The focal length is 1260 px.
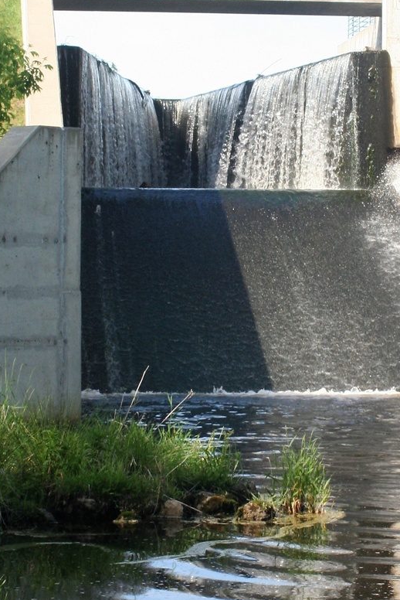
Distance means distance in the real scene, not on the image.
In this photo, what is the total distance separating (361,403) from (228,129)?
1259cm

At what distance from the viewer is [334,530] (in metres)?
7.22

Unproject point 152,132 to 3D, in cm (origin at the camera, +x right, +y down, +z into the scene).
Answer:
(-103, -364, 2756)

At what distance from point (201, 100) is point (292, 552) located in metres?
22.0

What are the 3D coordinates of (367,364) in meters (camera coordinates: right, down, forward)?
(2.25, 0.87, 16.93)

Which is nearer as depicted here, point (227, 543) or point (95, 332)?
point (227, 543)

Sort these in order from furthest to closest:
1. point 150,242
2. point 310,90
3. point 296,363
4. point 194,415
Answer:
point 310,90, point 150,242, point 296,363, point 194,415

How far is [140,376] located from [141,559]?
33.3ft

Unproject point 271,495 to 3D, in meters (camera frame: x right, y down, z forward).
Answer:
(0.46, 1.25, 8.06)

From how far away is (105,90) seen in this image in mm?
25169

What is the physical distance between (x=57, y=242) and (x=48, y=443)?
333 centimetres

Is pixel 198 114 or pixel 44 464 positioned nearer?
pixel 44 464

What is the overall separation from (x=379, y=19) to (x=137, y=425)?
18897mm

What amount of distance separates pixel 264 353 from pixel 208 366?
2.89 ft

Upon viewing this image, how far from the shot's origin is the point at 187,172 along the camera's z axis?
27382 mm

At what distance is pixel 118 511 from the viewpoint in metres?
7.69

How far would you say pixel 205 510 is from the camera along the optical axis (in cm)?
780

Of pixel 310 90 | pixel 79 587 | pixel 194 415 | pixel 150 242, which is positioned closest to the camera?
pixel 79 587

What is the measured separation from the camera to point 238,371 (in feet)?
54.4

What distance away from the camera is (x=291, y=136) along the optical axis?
24.9m

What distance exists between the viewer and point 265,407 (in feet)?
47.2

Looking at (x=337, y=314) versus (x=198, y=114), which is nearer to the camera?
(x=337, y=314)

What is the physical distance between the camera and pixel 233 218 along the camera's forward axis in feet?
68.6
